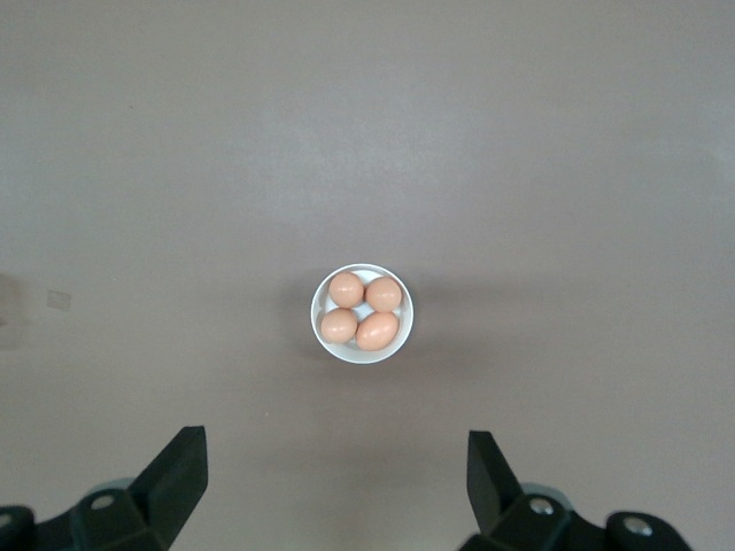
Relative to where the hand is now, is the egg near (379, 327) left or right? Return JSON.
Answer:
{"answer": "right"}
